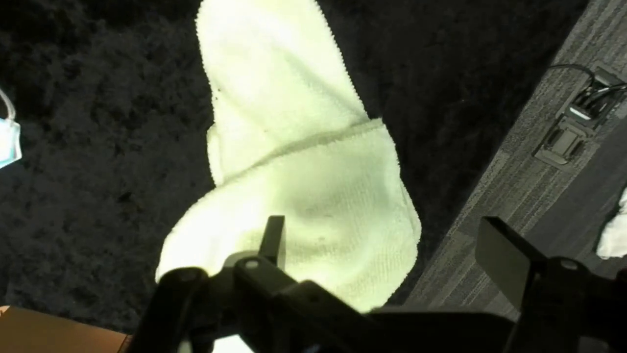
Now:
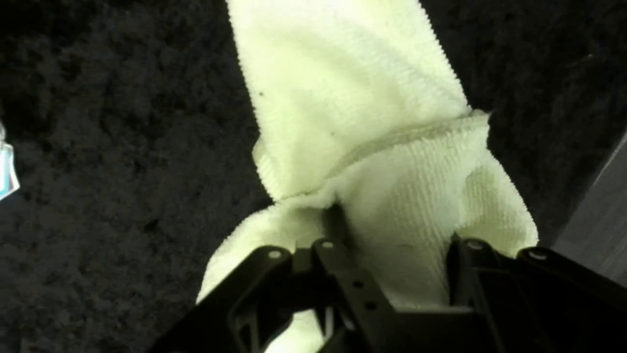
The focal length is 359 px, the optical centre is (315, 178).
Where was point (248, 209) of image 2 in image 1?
[203, 191]
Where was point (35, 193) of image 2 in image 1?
[33, 163]
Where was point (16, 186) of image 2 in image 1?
[19, 156]
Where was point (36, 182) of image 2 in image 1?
[35, 154]
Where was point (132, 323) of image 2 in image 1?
[102, 276]
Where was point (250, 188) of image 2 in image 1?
[205, 173]
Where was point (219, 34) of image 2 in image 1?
[188, 56]
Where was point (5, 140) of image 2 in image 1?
[14, 119]
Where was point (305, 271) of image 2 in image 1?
on the gripper
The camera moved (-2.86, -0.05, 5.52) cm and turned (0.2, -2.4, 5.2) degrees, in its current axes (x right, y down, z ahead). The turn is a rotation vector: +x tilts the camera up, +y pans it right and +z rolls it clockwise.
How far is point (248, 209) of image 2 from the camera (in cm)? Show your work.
Same point in image 1: (203, 191)
Lens distortion: small
Corrected for the turn = (203, 191) rotated by (-0.2, 2.4, -5.2) degrees = (221, 201)
Shift in x = 221 - 248 = -27 px
Pixels from centre = 221 - 315 = -94 px
Depth = (focal length * move right - pixels from centre * move ahead) / shift = (359 * (-2.86) - (-94) * 5.52) / (-27) = (-1026.74 - (-518.88)) / (-27) = -507.86 / (-27) = 18.8 cm
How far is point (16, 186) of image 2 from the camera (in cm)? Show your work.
Same point in image 1: (19, 156)
Lens distortion: small
Corrected for the turn = (19, 156) rotated by (-0.2, 2.4, -5.2) degrees = (43, 183)
Shift in x = 43 - 16 = 27 px
Pixels from centre = 43 - 315 = -272 px
Depth = (focal length * move right - pixels from centre * move ahead) / shift = (359 * (-2.86) - (-272) * 5.52) / 27 = (-1026.74 - (-1501.44)) / 27 = 474.7 / 27 = 17.6 cm
